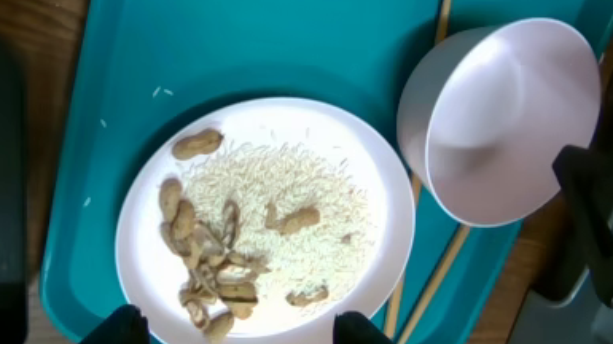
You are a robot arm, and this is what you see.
white plate position in the image: (265, 228)
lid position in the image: can't see any lid
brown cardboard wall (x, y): not in frame
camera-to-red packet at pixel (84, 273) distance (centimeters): not in this picture
